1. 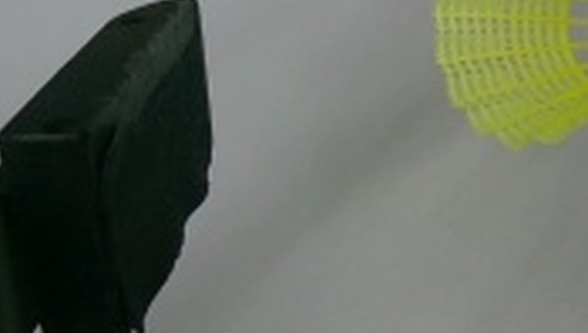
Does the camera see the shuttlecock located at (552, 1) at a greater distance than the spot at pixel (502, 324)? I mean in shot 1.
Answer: no
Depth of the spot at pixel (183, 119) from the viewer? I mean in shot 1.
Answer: 0.096 m
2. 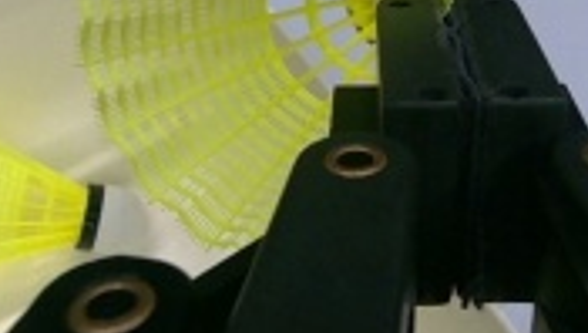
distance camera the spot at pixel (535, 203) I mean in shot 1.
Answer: 0.250 m
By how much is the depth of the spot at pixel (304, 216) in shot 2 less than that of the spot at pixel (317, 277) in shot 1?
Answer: 0.165 m
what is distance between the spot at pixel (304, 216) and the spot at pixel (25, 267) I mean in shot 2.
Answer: 0.268 m
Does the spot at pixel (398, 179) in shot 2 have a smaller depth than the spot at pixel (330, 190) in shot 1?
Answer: yes
